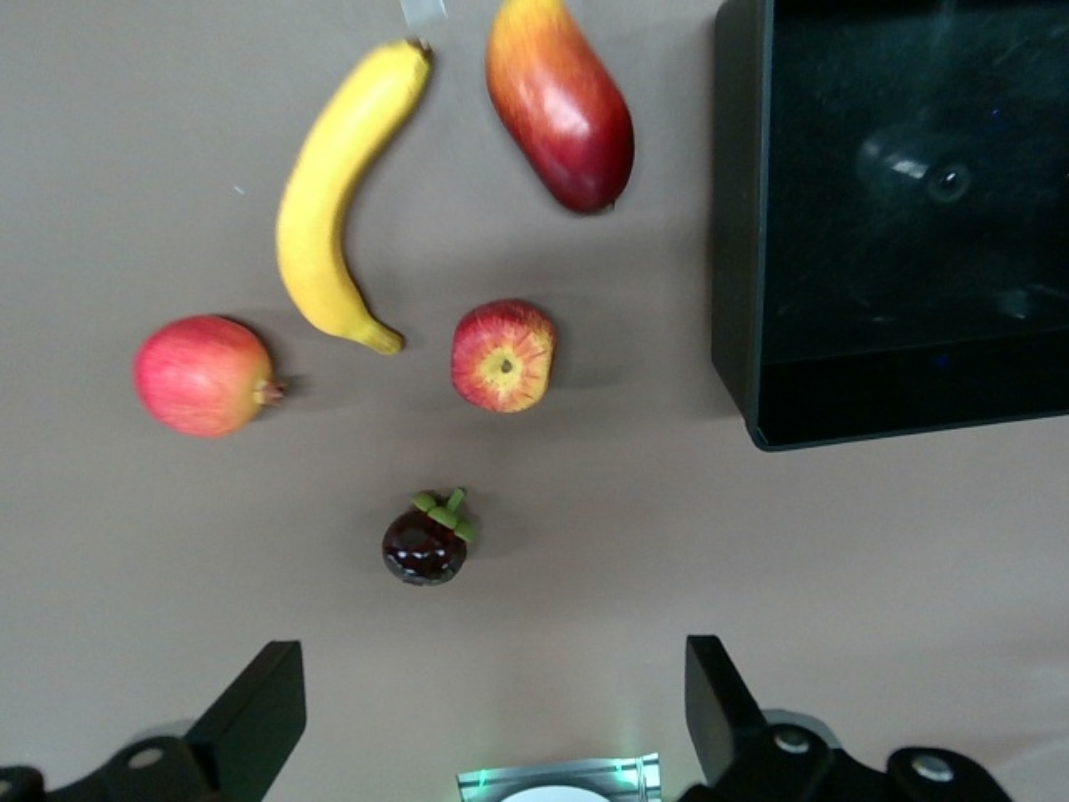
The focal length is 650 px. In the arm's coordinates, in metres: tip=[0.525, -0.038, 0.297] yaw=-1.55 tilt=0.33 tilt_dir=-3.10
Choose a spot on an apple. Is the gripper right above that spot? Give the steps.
Apple: pixel (503, 341)
Going straight down, the gripper lands at: (518, 345)
Error right in the picture ≈ -0.009 m
Error up in the picture ≈ 0.002 m
Picture right, in the arm's axes = (cos(yaw), sin(yaw)) = (cos(-1.55), sin(-1.55)) = (0.021, -1.000)
Picture up, in the arm's axes = (-sin(yaw), cos(yaw)) = (1.000, 0.021)
Move = error right × picture right + error up × picture up = -0.009 × (0.021, -1.000) + 0.002 × (1.000, 0.021) = (0.002, 0.009) m
Target = tip + move = (0.525, -0.038) + (0.002, 0.009) = (0.527, -0.029) m
Length of the move = √(0.002² + 0.009²) = 0.009 m
Lined up (within 0.02 m)? 0.009 < 0.02, so yes
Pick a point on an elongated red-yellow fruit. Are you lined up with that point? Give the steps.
Elongated red-yellow fruit: pixel (558, 101)
Going straight down, the gripper lands at: (518, 345)
Error right in the picture ≈ 0.025 m
Error up in the picture ≈ 0.134 m
Picture right, in the arm's axes = (cos(yaw), sin(yaw)) = (cos(-1.55), sin(-1.55)) = (0.021, -1.000)
Picture up, in the arm's axes = (-sin(yaw), cos(yaw)) = (1.000, 0.021)
Move = error right × picture right + error up × picture up = 0.025 × (0.021, -1.000) + 0.134 × (1.000, 0.021) = (0.135, -0.022) m
Target = tip + move = (0.525, -0.038) + (0.135, -0.022) = (0.660, -0.060) m
Length of the move = √(0.135² + (-0.022)²) = 0.137 m
Lined up (within 0.02 m)? 0.137 ≥ 0.02, so no
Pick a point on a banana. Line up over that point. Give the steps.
Banana: pixel (379, 92)
Going straight down, the gripper lands at: (518, 345)
Error right in the picture ≈ -0.073 m
Error up in the picture ≈ 0.140 m
Picture right, in the arm's axes = (cos(yaw), sin(yaw)) = (cos(-1.55), sin(-1.55)) = (0.021, -1.000)
Picture up, in the arm's axes = (-sin(yaw), cos(yaw)) = (1.000, 0.021)
Move = error right × picture right + error up × picture up = -0.073 × (0.021, -1.000) + 0.140 × (1.000, 0.021) = (0.138, 0.076) m
Target = tip + move = (0.525, -0.038) + (0.138, 0.076) = (0.663, 0.038) m
Length of the move = √(0.138² + 0.076²) = 0.158 m
Lined up to begin with (within 0.02 m)? 0.158 ≥ 0.02, so no
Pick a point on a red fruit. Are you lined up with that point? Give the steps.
Red fruit: pixel (202, 371)
Going straight down, the gripper lands at: (518, 345)
Error right in the picture ≈ -0.192 m
Error up in the picture ≈ -0.012 m
Picture right, in the arm's axes = (cos(yaw), sin(yaw)) = (cos(-1.55), sin(-1.55)) = (0.021, -1.000)
Picture up, in the arm's axes = (-sin(yaw), cos(yaw)) = (1.000, 0.021)
Move = error right × picture right + error up × picture up = -0.192 × (0.021, -1.000) + (-0.012) × (1.000, 0.021) = (-0.016, 0.192) m
Target = tip + move = (0.525, -0.038) + (-0.016, 0.192) = (0.509, 0.154) m
Length of the move = √((-0.016)² + 0.192²) = 0.193 m
Lined up (within 0.02 m)? 0.193 ≥ 0.02, so no
